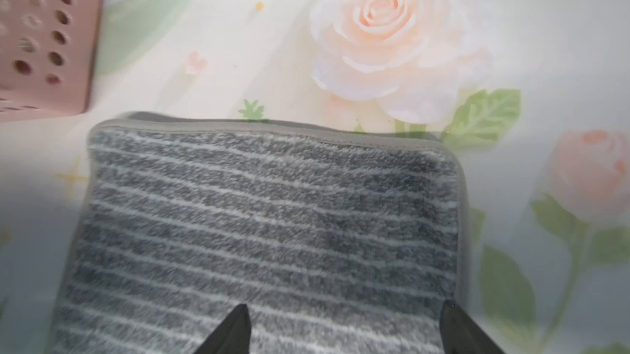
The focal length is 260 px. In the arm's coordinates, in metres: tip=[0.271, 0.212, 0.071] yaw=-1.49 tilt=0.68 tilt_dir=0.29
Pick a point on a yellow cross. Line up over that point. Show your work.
Yellow cross: at (73, 178)
Where the gripper would land: (353, 277)
Gap right in the picture ~ -0.201 m
Gap up in the picture ~ 0.055 m
Picture right, in the arm's axes = (cos(yaw), sin(yaw)) = (cos(-1.49), sin(-1.49)) = (0.081, -0.997)
Picture up, in the arm's axes = (-sin(yaw), cos(yaw)) = (0.997, 0.081)
Move = gap right * picture right + gap up * picture up = -0.201 * (0.081, -0.997) + 0.055 * (0.997, 0.081) = (0.039, 0.205) m
New position = tip + move = (0.271, 0.212) + (0.039, 0.205) = (0.310, 0.417) m
Distance to move = sqrt(0.039**2 + 0.205**2) = 0.209 m
Lined up already (within 0.02 m)? 0.209 >= 0.02, so no
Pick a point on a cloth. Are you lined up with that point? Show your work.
Cloth: at (310, 224)
Where the gripper would land: (353, 277)
Gap right in the picture ~ -0.025 m
Gap up in the picture ~ 0.027 m
Picture right, in the arm's axes = (cos(yaw), sin(yaw)) = (cos(-1.49), sin(-1.49)) = (0.081, -0.997)
Picture up, in the arm's axes = (-sin(yaw), cos(yaw)) = (0.997, 0.081)
Move = gap right * picture right + gap up * picture up = -0.025 * (0.081, -0.997) + 0.027 * (0.997, 0.081) = (0.025, 0.027) m
New position = tip + move = (0.271, 0.212) + (0.025, 0.027) = (0.296, 0.239) m
Distance to move = sqrt(0.025**2 + 0.027**2) = 0.037 m
Lined up (within 0.02 m)? 0.037 >= 0.02, so no
